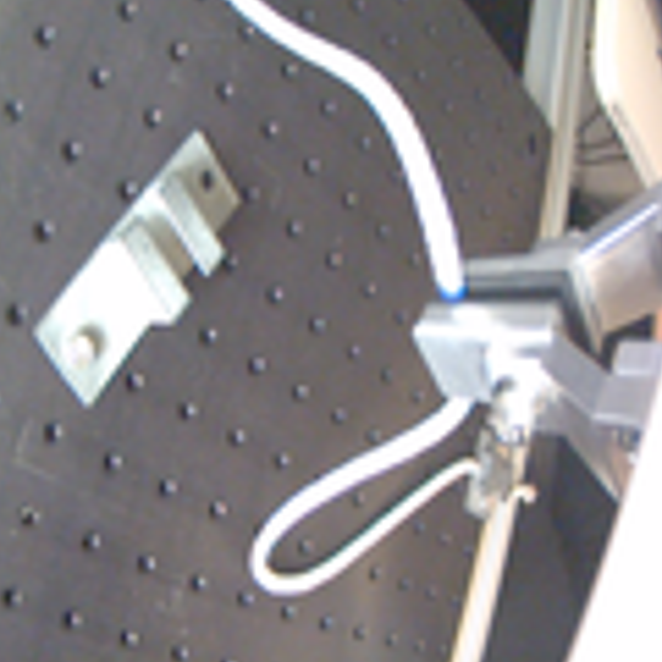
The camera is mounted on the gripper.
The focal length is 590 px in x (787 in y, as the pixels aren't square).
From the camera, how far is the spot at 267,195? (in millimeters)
256 mm
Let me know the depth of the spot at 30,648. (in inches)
7.6 in
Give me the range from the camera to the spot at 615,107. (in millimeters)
299 mm
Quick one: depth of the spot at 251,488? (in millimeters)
254 mm
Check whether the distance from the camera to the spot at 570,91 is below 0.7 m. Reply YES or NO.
YES
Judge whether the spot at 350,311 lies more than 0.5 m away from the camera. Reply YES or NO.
NO
